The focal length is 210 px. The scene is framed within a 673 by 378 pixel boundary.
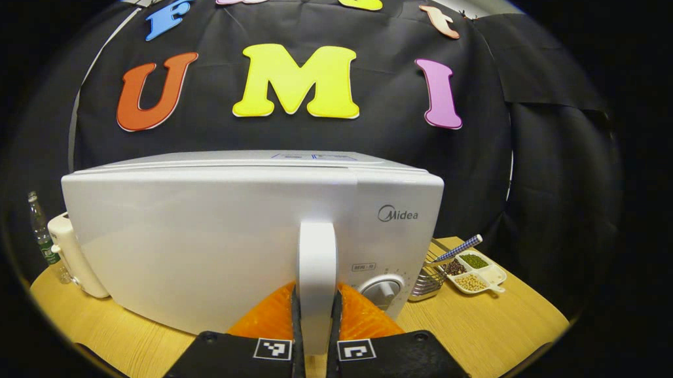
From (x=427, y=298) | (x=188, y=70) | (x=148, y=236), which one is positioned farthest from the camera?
(x=188, y=70)

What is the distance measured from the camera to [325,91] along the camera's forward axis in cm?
51.0

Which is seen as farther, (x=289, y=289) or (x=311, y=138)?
(x=311, y=138)

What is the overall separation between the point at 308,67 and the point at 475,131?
595 millimetres

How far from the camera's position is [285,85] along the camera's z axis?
48.4 centimetres

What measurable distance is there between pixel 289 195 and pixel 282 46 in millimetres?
604

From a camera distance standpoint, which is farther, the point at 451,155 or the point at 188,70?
the point at 451,155

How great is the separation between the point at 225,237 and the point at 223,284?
4.5 centimetres

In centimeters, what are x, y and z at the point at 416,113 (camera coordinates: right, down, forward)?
(24.2, -25.8, 56.1)

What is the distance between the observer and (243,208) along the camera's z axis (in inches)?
4.14

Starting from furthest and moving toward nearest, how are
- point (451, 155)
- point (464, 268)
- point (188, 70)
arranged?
point (451, 155), point (188, 70), point (464, 268)

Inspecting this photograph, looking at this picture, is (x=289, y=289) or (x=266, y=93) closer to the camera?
(x=289, y=289)

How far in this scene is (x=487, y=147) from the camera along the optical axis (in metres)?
0.617

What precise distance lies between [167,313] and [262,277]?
13.7 cm

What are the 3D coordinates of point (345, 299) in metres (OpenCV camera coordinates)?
(0.006, 0.069, 0.101)

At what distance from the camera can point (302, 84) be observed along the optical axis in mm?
494

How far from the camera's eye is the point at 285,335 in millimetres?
68

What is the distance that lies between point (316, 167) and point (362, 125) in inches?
18.23

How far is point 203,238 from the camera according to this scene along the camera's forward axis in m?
0.105

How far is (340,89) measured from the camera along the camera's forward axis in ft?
1.695

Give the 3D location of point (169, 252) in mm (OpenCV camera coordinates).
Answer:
(-114, 49, 103)

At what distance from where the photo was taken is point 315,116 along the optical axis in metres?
0.516

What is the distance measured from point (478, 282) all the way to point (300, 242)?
37.9 cm
